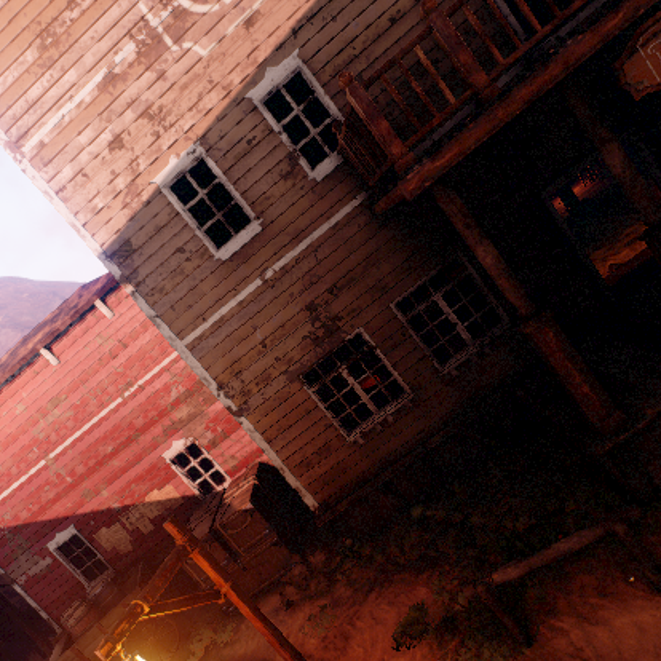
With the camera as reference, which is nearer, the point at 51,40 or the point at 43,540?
the point at 51,40

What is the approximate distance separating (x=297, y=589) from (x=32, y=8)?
10.5 meters

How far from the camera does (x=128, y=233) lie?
27.5 feet

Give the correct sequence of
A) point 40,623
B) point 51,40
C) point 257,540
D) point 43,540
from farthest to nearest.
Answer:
1. point 40,623
2. point 43,540
3. point 257,540
4. point 51,40

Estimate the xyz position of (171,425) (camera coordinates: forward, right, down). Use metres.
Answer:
(11.89, -3.85, 2.31)

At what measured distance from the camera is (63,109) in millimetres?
8066

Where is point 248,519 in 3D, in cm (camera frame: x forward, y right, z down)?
(1009, -170, 388)

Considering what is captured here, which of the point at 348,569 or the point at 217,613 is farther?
the point at 217,613

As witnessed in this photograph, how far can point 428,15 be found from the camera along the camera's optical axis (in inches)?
204

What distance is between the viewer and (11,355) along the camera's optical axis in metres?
12.5

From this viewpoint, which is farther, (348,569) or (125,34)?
(348,569)

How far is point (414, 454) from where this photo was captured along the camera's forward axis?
29.6ft

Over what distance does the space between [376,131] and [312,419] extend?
5.17 meters

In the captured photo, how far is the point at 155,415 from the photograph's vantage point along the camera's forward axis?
1185 cm

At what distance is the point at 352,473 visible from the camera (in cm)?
915

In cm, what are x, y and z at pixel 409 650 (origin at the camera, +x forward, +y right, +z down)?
(658, 103, 424)

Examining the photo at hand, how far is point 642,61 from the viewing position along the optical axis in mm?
5193

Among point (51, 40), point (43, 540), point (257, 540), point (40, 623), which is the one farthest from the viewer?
point (40, 623)

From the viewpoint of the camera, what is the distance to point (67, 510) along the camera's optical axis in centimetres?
1212

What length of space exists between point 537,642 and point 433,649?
1.32m

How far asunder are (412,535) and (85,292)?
9273 millimetres

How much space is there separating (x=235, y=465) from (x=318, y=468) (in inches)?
147

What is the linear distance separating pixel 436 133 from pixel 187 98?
3.94 metres
